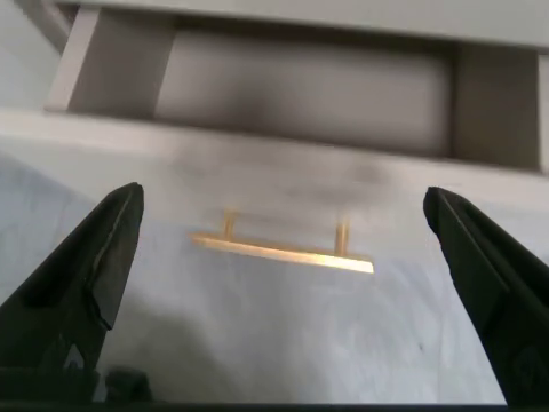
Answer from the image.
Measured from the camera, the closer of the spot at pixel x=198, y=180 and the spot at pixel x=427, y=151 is the spot at pixel x=198, y=180.
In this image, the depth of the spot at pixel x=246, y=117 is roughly 405 mm.
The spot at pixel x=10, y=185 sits 770 mm from the camera.
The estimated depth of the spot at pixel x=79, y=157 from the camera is 238 mm.
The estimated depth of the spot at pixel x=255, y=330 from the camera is 675 mm.
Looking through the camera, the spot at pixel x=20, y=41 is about 263 mm away.
